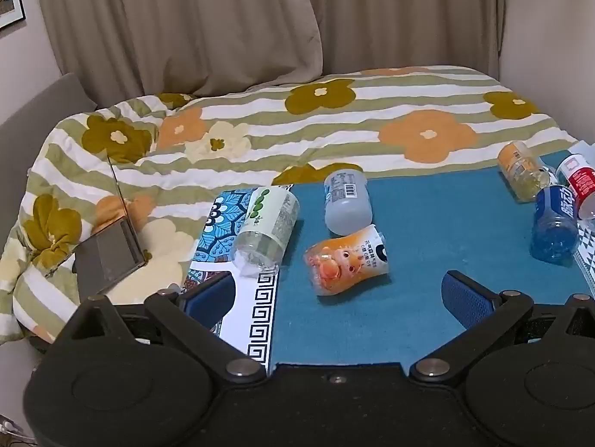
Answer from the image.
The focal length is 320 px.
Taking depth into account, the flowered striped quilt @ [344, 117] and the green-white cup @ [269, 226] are 73.9 cm apart.
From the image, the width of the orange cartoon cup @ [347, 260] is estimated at 5.4 cm.
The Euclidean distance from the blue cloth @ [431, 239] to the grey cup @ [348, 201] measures 11.9 cm.
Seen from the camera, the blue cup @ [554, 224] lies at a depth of 31.8 cm.
